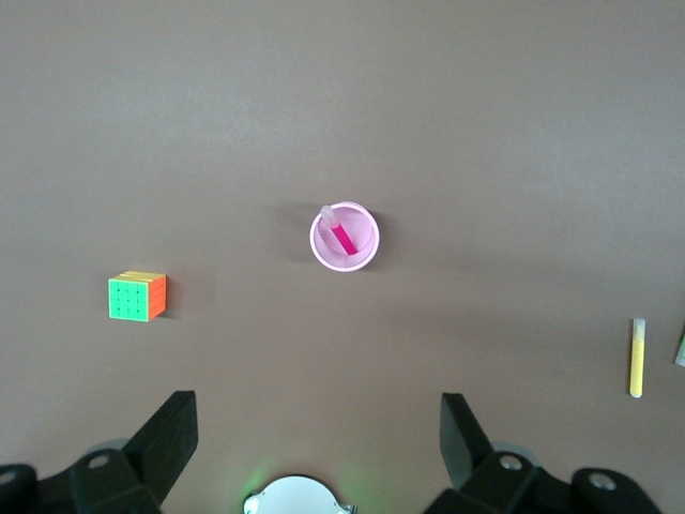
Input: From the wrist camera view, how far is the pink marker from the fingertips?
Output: 392 mm
